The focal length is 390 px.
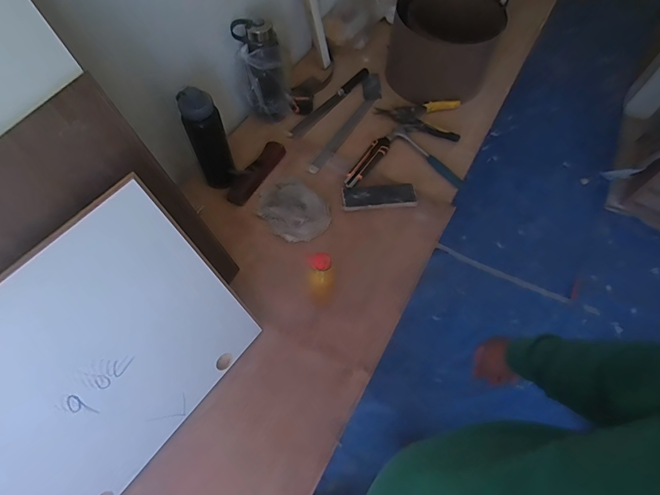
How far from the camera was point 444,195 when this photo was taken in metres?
0.990

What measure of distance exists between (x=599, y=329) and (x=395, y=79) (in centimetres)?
117.0

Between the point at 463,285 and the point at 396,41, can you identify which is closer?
the point at 396,41

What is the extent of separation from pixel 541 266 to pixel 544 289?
91 millimetres

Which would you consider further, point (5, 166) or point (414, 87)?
point (414, 87)

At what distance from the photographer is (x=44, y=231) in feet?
1.662

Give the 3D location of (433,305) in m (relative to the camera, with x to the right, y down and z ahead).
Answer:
(0.393, 0.222, 1.476)

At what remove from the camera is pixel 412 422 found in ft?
4.284

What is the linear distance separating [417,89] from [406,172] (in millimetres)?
309

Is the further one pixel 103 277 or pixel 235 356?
pixel 235 356

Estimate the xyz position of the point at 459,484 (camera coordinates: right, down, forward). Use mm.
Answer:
(96, 174, 287)

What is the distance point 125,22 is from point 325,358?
78.0cm

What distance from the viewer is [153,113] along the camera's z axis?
34.38 inches

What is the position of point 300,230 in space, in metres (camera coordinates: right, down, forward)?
(-0.069, -0.038, 0.903)

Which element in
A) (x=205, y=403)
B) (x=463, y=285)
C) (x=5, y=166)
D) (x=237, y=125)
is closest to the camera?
(x=5, y=166)

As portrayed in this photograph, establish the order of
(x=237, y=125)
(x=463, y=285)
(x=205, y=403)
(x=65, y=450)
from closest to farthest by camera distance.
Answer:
(x=65, y=450) < (x=205, y=403) < (x=237, y=125) < (x=463, y=285)

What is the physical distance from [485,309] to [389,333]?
0.821 metres

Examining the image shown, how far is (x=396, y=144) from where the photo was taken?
1040 millimetres

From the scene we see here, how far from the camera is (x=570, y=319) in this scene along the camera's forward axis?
4.809 feet

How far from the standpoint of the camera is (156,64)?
0.842 meters

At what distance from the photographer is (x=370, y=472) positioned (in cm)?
122.8

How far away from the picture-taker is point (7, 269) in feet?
1.567

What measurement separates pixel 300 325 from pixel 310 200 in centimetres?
30.3
